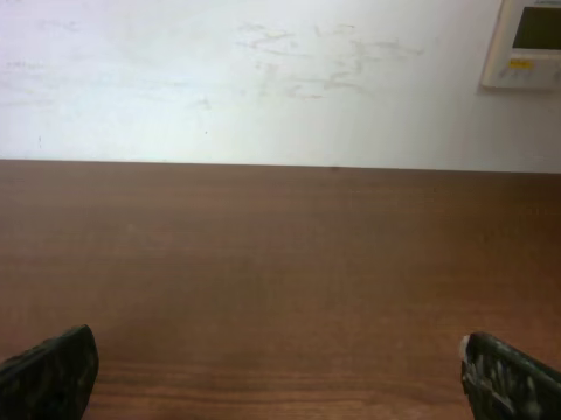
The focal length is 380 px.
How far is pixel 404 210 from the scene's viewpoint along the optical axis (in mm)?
515

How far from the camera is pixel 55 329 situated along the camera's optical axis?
12.43 inches

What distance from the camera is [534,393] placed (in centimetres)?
6.9

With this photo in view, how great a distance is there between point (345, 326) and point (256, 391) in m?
0.098

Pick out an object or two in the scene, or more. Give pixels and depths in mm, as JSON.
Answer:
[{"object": "control panel", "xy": [549, 41], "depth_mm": 532}, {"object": "pale wall", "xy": [264, 82], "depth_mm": 567}]

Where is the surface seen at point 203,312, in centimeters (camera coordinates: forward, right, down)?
(33.9, -6.8, 9.1)

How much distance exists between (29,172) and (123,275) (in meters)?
0.330

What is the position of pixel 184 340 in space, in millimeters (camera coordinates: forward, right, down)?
(310, -79, 107)

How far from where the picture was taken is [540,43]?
0.533m

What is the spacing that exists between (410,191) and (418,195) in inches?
0.58

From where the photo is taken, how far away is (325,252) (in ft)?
1.391

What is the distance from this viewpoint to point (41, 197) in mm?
512

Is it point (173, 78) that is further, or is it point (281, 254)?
point (173, 78)

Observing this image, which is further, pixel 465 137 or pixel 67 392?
pixel 465 137

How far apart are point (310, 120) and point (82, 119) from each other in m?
0.356

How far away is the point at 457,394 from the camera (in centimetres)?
27.5

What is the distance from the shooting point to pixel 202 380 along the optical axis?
0.279m

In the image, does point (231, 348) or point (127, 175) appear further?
point (127, 175)
